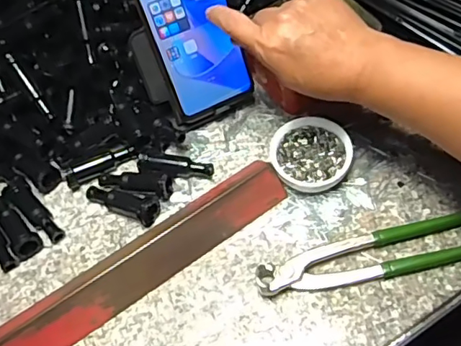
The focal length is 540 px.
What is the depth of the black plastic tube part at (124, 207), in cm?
47.2
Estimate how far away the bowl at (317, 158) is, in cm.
48.8
